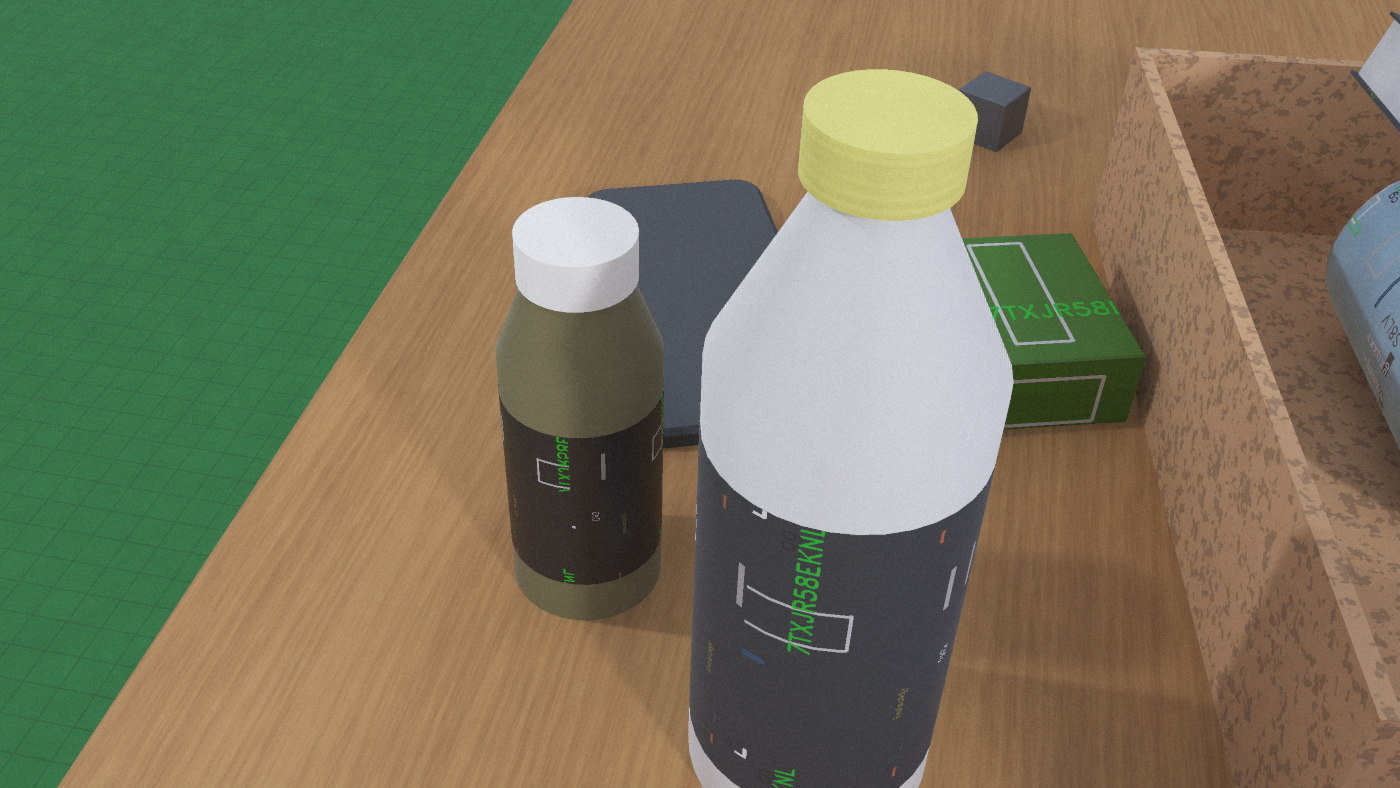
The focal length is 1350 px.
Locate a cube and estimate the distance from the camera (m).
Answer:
(997,109), 0.573 m

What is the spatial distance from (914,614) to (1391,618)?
0.616 feet

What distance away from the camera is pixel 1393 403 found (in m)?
0.41

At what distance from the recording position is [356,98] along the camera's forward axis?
234.5 cm

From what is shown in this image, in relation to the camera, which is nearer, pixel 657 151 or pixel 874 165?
pixel 874 165

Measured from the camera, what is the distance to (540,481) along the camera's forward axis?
347 mm

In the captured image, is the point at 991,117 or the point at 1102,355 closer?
the point at 1102,355

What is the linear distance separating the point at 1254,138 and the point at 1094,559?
205 mm

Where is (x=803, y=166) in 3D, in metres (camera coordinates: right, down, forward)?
(0.018, -0.040, 0.236)

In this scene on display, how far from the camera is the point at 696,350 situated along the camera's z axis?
1.511ft

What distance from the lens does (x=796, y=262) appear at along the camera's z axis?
244 millimetres

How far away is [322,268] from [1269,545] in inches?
69.96

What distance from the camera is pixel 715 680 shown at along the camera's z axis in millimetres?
308

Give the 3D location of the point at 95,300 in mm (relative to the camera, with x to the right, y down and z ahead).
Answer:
(-844, -130, 1883)

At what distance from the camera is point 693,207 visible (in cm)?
52.9

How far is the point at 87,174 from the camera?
2133 mm

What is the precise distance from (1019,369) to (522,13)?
7.727 ft

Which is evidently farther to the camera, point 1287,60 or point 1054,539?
point 1287,60
